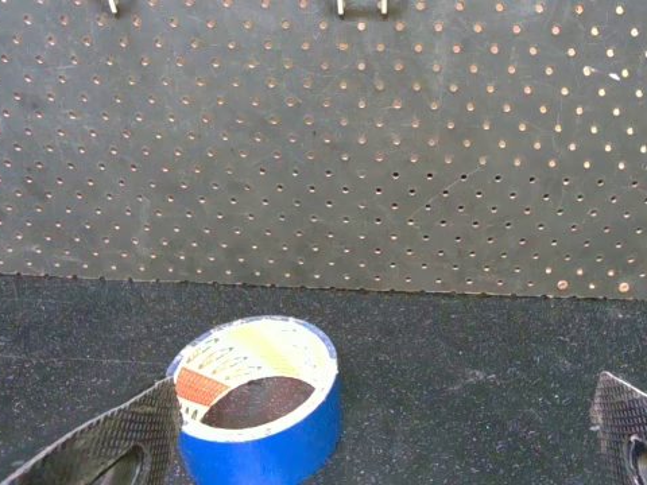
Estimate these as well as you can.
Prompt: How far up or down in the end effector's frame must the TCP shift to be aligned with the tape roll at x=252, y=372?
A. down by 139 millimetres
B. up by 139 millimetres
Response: A

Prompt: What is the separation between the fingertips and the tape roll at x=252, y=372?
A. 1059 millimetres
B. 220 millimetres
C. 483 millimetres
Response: B

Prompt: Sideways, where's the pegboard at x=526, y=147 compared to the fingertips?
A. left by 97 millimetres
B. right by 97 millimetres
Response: B

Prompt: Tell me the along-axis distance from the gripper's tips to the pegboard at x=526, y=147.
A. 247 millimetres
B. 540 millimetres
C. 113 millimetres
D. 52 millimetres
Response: A

